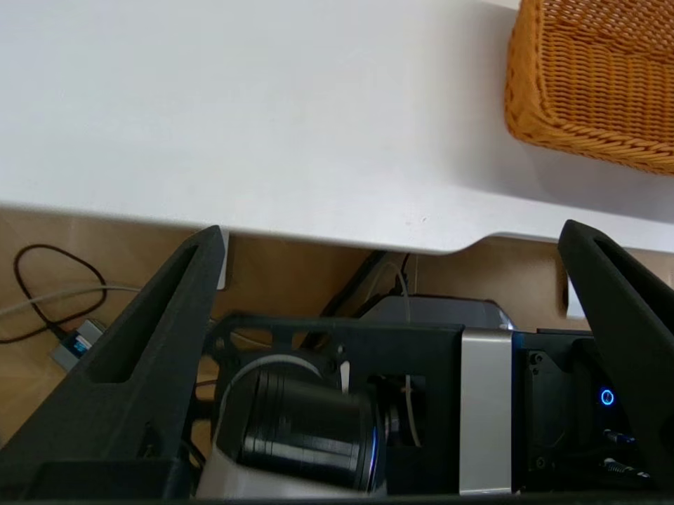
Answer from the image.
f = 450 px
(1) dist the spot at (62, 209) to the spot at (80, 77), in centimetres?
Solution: roughly 10.9 centimetres
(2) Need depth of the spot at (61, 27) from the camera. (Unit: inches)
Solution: It's 14.9 inches away.
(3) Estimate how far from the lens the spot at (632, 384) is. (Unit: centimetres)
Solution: Close to 8.7 centimetres.
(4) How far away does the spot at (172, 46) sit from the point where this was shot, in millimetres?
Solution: Looks like 393 millimetres.
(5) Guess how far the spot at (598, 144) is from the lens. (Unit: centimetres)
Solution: About 36.5 centimetres from the camera.
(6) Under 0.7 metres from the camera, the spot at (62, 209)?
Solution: yes
